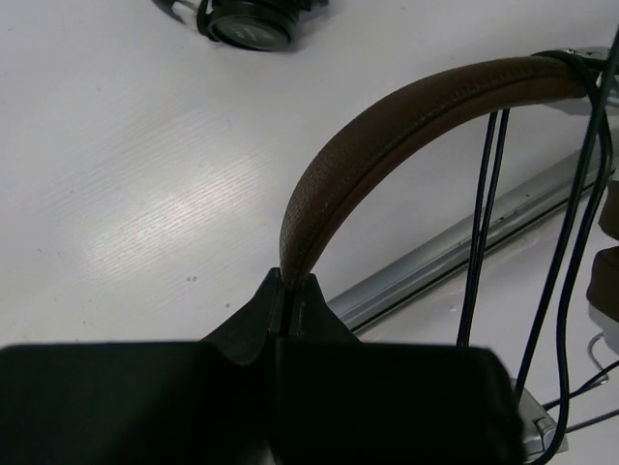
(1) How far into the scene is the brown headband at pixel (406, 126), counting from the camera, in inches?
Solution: Somewhere near 4.1 inches.
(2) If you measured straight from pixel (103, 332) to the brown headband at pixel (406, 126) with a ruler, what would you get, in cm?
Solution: My estimate is 33.9 centimeters.
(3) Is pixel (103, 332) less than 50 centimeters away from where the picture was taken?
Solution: Yes.
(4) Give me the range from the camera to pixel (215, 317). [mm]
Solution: Close to 349 millimeters.
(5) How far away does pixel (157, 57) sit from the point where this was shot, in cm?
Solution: It's about 31.9 centimeters away.
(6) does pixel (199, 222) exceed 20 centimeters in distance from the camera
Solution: Yes.
